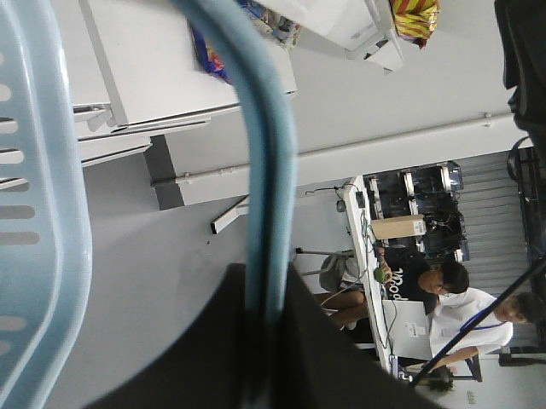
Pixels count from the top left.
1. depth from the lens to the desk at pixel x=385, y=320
Around 77.3 inches.
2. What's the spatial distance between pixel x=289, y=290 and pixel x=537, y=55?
That's roughly 12.1 inches.
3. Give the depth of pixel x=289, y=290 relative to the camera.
The camera is 3.7 inches from pixel x=289, y=290.
